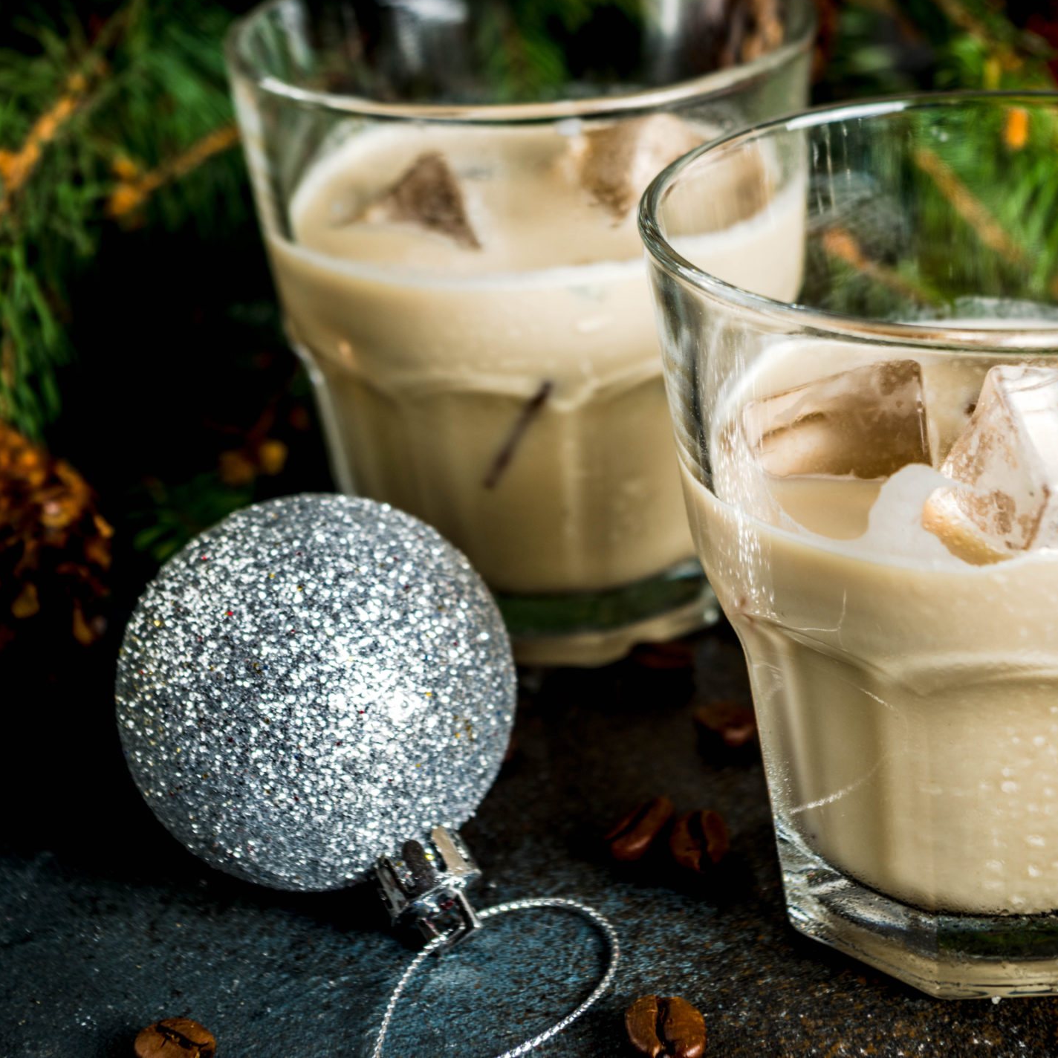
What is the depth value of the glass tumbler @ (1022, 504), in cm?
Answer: 25.8
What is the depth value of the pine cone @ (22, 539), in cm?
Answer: 32.7
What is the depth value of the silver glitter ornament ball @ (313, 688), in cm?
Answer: 29.1
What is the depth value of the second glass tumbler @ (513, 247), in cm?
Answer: 33.9
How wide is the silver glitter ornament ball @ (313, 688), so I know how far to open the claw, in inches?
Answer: 1.8
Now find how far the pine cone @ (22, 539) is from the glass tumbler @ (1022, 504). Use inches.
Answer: 5.7
